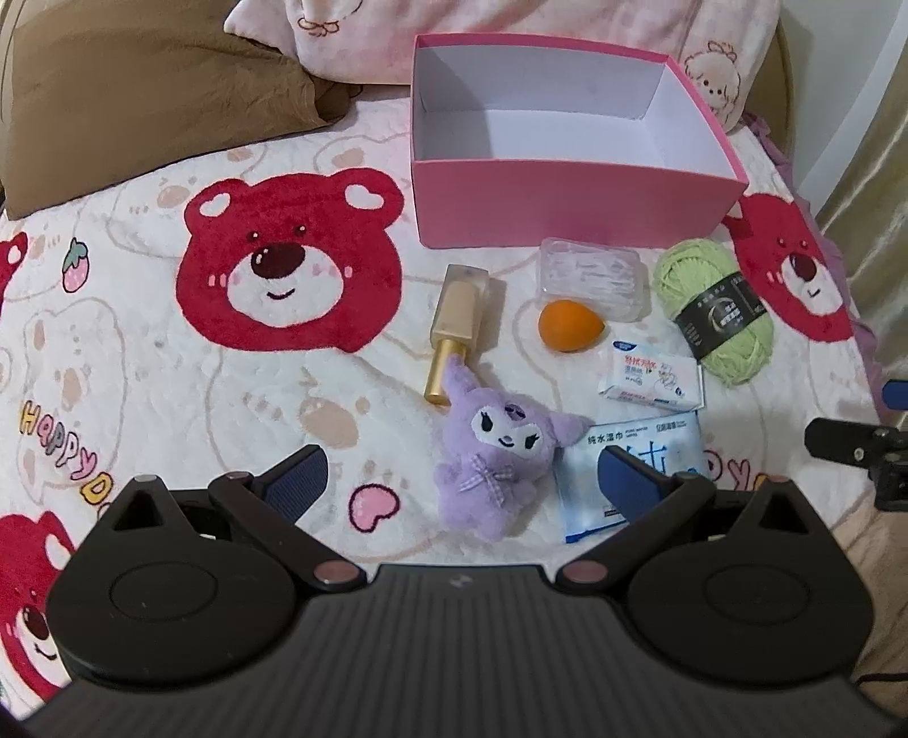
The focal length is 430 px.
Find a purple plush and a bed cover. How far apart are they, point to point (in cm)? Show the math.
Purple plush: at (503, 441), depth ≈ 28.2 cm
Bed cover: at (114, 385), depth ≈ 28.5 cm
Gap in the image plane ≈ 33.6 cm
Depth gap = 28.5 − 28.2 = 0.3 cm
Total distance = √(gap in the image plane² + depth gap²) = √(33.6² + 0.3²) = 33.6 cm
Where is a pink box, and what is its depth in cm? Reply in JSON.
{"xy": [537, 137], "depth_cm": 41.2}
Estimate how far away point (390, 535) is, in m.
0.266
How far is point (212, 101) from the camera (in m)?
0.334
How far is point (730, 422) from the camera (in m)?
0.311
